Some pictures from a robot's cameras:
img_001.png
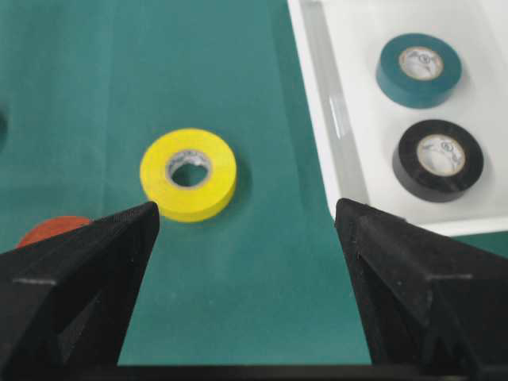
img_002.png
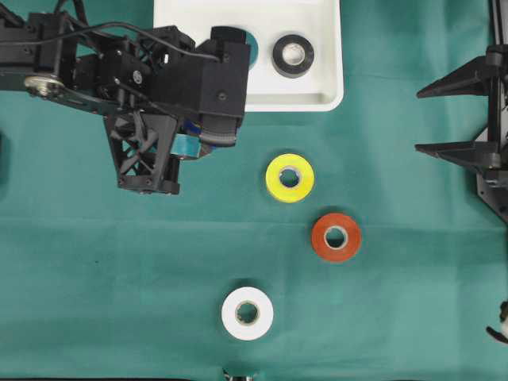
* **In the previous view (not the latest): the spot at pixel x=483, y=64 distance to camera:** 46.4 centimetres
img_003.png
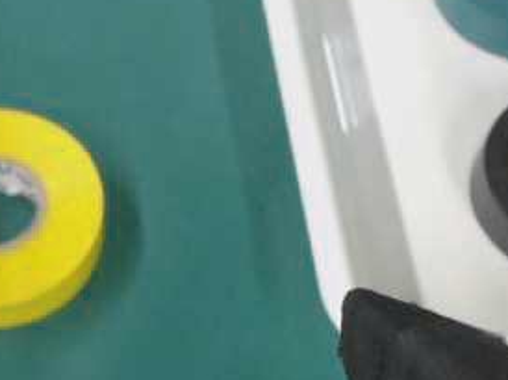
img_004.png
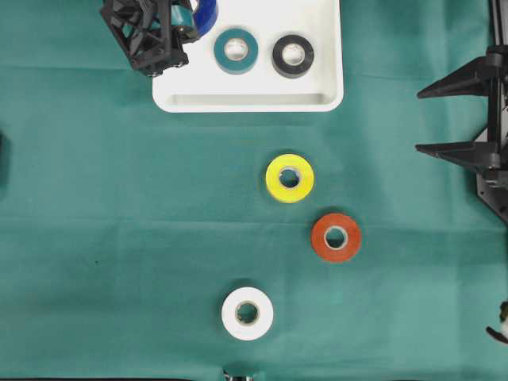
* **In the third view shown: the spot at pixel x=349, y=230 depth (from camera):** 38.4 centimetres
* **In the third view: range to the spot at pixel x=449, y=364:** 11.9 centimetres
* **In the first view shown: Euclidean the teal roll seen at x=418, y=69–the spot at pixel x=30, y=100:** 33.2 centimetres
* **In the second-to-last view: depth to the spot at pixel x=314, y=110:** 38.8 centimetres
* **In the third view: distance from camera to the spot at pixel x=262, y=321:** 39.2 centimetres
